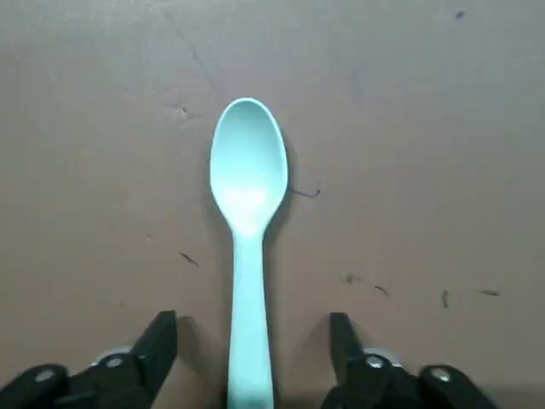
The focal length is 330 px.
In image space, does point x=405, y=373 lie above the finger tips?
no
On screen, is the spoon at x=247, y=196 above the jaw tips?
yes
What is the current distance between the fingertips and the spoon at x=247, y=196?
approximately 61 mm
